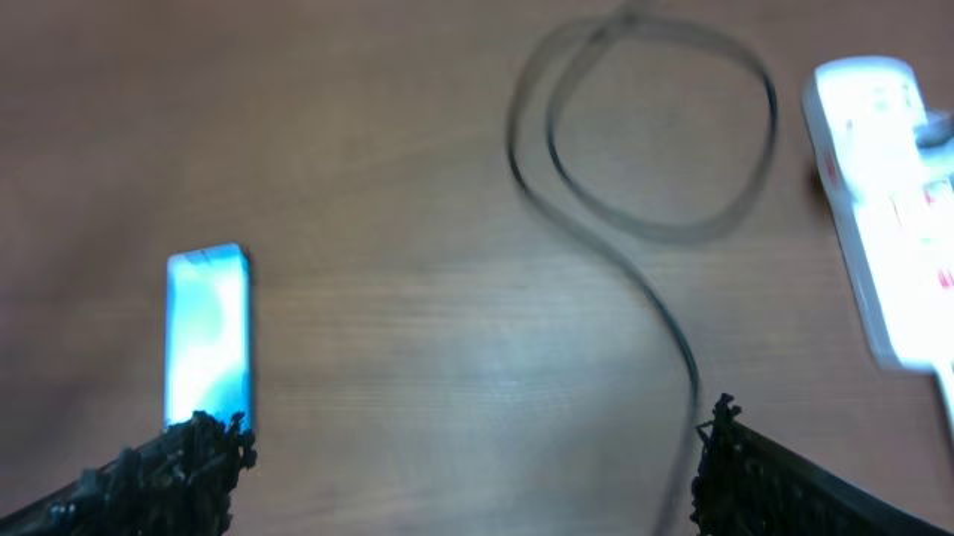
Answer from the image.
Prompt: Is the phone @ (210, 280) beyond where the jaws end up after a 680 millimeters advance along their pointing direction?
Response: no

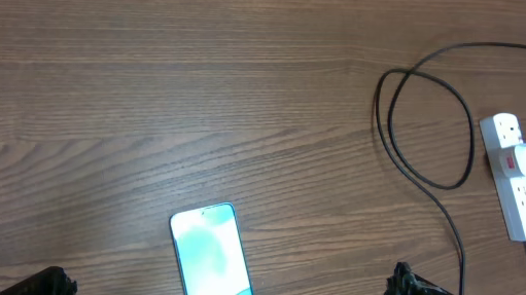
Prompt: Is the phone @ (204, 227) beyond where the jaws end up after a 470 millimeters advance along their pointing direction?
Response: no

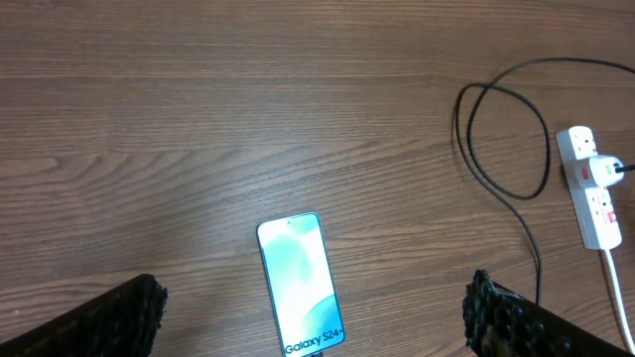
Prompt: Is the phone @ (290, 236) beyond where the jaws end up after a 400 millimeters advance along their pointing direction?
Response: no

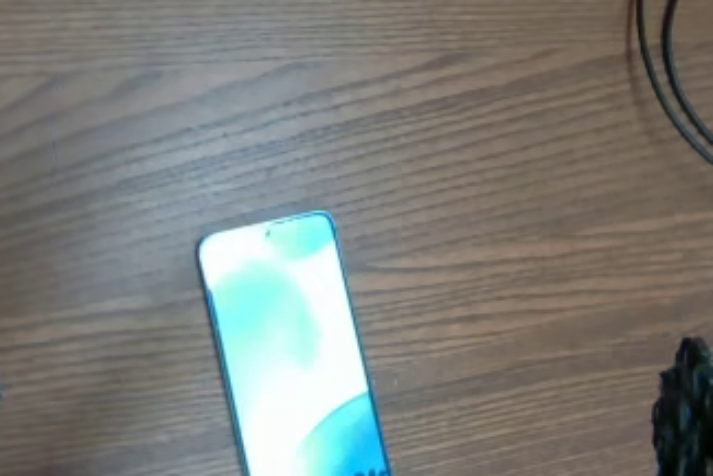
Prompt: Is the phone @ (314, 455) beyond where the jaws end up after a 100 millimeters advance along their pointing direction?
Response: yes

